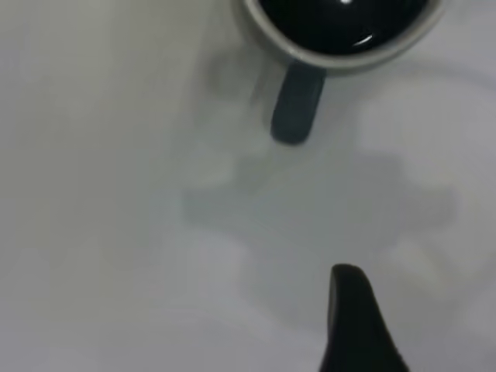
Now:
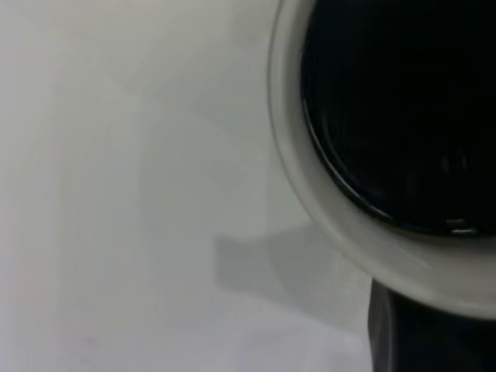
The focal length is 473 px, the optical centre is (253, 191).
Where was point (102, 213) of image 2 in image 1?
[78, 28]
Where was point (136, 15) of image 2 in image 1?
out of view
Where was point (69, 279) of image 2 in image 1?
[33, 76]
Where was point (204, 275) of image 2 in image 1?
[146, 99]
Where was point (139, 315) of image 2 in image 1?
[84, 120]
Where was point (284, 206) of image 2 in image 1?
[221, 60]
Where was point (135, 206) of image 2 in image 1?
[107, 29]
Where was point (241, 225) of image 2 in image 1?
[186, 67]
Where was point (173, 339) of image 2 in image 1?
[107, 145]
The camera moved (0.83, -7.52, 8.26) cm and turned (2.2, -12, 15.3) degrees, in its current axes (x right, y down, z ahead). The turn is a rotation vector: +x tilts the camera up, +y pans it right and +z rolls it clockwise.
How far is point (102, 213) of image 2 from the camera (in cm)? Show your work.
Same point in image 1: (78, 28)
Lens distortion: small
With the camera's turn undone = (78, 28) rotated by (-2.2, 12, -15.3) degrees = (153, 92)
Disparity in y = 92 - 213 = -121 px
Pixels from centre = 92 - 191 = -99 px
Depth = (focal length × move down - pixels from centre × move ahead) / disparity = (473 × (-7.52) - (-99) × 8.26) / (-121) = (-3556.96 - (-817.74)) / (-121) = -2739.22 / (-121) = 22.6 cm
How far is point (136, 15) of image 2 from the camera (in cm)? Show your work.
Same point in image 1: out of view, so can't triangulate
Estimated depth ≈ 19.9 cm
